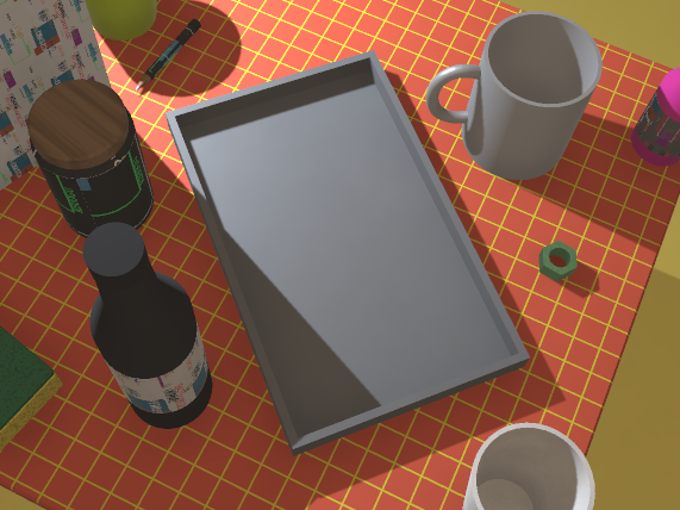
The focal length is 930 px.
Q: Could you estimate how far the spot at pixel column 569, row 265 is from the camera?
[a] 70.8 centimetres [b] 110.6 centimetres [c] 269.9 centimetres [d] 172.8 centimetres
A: a
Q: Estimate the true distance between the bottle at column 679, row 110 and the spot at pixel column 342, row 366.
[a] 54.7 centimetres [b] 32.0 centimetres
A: b
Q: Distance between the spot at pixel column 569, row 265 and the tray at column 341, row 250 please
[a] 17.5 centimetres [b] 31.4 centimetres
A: a
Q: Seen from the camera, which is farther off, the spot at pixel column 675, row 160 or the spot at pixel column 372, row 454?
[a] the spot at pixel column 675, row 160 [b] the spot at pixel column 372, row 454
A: a
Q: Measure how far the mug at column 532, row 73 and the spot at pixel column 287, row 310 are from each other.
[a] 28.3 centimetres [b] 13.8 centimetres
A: a
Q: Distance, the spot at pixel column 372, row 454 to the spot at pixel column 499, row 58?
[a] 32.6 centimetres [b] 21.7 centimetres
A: a
